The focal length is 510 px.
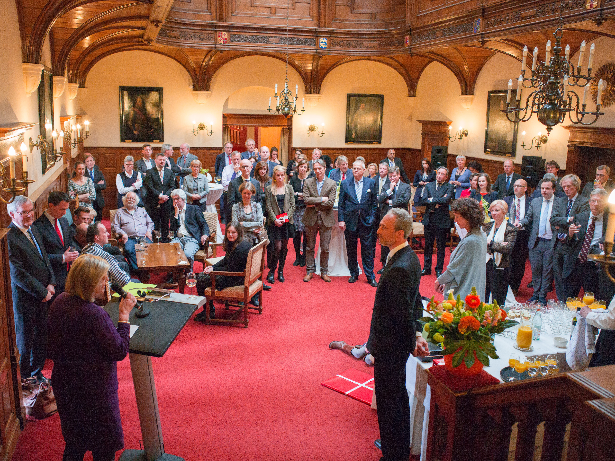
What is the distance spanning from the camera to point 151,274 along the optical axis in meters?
7.80

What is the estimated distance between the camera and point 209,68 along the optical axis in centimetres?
1323

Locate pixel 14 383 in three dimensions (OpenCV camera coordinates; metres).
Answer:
(-2.25, 1.18, 3.87)

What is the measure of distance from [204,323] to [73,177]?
4551mm

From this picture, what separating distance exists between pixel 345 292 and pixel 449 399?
16.4ft

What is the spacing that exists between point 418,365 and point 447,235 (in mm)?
5046

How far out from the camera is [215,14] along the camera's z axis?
11058 millimetres

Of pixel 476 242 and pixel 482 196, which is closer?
pixel 476 242

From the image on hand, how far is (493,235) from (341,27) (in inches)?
305

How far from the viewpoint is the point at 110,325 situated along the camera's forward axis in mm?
2774

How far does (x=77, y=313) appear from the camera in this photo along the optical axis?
2.68 metres

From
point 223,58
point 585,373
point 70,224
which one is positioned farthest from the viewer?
point 223,58

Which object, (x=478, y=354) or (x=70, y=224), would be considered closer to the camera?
(x=478, y=354)

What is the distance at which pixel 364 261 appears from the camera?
800cm

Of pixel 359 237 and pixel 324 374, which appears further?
pixel 359 237

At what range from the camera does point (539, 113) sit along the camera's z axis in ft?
17.6

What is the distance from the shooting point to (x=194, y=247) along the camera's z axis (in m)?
7.15

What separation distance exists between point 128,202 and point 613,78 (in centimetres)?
826

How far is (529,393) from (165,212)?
788 cm

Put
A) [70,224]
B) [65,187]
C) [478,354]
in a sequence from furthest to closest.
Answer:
1. [65,187]
2. [70,224]
3. [478,354]

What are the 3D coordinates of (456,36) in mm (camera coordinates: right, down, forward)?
(2771, -3620, 9679)

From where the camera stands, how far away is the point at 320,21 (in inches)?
463

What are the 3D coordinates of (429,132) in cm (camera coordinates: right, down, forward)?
(339, -273, 1442)
